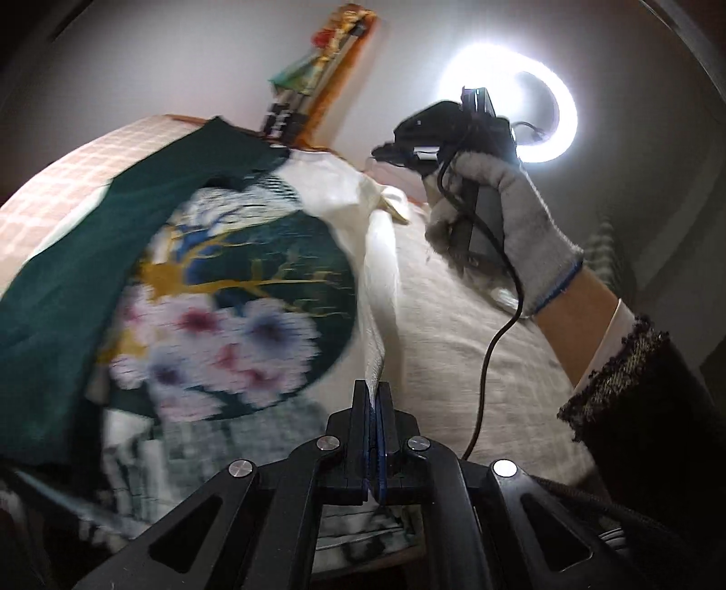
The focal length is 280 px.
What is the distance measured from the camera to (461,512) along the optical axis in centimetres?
4.5

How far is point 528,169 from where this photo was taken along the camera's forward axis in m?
0.58

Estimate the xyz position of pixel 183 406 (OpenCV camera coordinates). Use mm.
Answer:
(-87, 44, 107)

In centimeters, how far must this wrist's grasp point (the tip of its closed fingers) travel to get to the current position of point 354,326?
8.0

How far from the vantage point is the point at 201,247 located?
176 mm

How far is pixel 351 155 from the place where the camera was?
0.54 meters

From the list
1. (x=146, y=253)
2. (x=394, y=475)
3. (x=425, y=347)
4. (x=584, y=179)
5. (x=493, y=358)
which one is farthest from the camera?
(x=584, y=179)

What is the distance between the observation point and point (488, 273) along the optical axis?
8.05 inches

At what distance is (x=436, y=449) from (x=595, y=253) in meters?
1.02

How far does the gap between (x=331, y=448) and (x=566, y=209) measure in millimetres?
966

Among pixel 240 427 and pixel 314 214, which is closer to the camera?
pixel 240 427

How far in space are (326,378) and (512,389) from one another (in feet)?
0.71

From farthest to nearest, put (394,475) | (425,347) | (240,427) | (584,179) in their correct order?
(584,179) > (425,347) > (240,427) > (394,475)

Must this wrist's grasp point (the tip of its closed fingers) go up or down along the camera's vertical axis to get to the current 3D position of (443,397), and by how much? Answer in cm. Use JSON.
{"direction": "down", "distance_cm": 3.0}

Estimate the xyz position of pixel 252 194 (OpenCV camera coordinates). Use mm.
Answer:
(-121, -128, 257)

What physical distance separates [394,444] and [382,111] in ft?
2.02

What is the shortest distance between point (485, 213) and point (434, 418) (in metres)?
0.15

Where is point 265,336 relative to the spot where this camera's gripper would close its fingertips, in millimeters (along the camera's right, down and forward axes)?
(-60, -22, 29)

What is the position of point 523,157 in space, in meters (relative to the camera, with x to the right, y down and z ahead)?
(0.357, -0.358, 0.481)

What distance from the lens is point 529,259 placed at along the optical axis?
17.3 centimetres

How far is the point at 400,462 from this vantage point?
0.223 ft

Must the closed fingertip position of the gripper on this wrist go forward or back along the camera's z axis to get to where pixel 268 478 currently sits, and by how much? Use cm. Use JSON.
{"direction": "back", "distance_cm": 7.0}

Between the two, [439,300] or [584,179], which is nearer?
[439,300]

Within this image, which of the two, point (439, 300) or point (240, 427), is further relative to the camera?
point (439, 300)

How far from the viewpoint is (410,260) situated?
0.34 meters

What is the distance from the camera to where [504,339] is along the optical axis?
0.34 meters

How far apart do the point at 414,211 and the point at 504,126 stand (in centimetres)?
35.3
